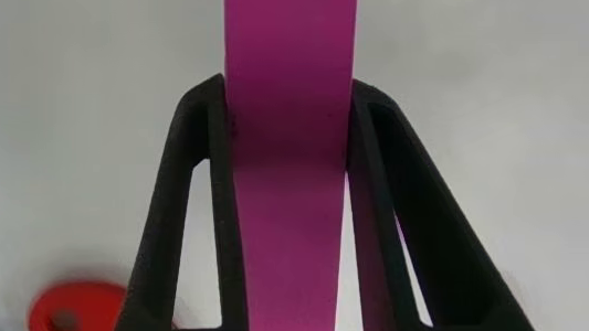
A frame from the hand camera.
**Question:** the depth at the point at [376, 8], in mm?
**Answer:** I'd say 203 mm.

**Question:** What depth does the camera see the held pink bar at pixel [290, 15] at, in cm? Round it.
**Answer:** Estimated at 11 cm.

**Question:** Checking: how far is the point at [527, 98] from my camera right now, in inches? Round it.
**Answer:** 8 in or so.

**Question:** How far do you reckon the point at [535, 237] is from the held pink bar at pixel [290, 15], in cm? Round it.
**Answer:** Somewhere around 14 cm.

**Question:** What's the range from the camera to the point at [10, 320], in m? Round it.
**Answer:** The depth is 0.21 m.

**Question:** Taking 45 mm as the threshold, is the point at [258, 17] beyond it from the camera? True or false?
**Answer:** True.

